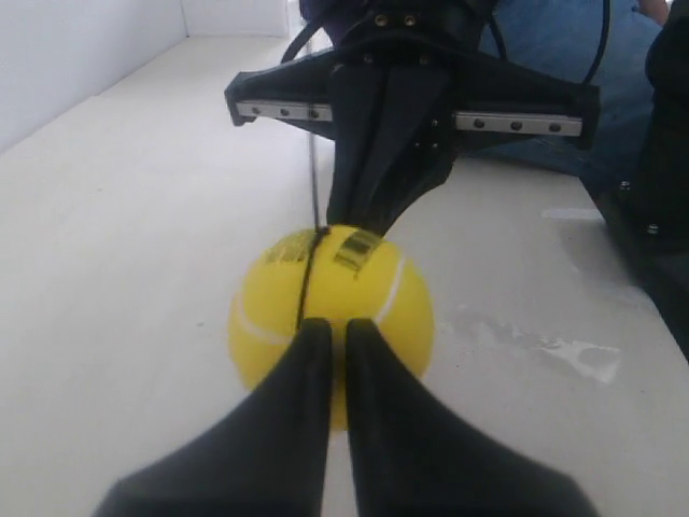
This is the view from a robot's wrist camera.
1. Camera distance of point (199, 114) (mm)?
772 millimeters
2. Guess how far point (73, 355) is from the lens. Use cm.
37.9 centimeters
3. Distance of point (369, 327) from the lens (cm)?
10.4 centimeters
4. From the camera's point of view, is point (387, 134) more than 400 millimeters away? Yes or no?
no
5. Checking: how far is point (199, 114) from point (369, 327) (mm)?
727 millimeters
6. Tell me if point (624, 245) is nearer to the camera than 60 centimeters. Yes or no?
yes
